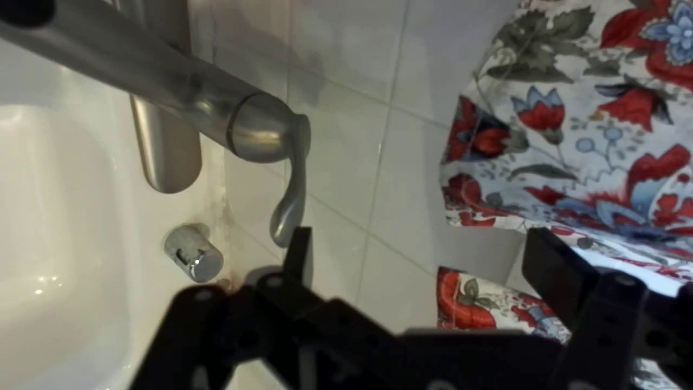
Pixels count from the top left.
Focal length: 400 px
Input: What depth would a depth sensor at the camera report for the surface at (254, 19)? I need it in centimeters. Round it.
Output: 35 cm
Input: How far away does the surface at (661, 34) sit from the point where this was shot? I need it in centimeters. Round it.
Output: 12 cm
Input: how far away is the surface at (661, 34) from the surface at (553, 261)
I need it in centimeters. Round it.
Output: 8 cm
